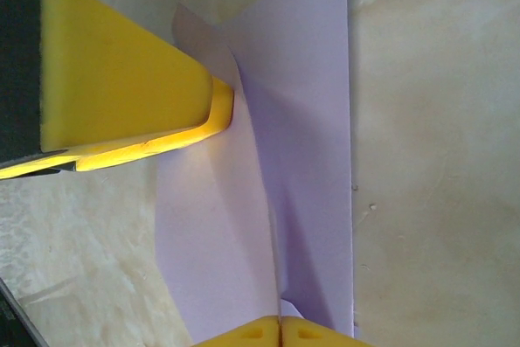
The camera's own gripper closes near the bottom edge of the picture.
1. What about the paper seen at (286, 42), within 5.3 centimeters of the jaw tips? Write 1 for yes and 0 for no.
0
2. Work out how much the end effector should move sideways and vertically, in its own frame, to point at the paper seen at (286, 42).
right: 0.2 centimeters, up: 7.1 centimeters
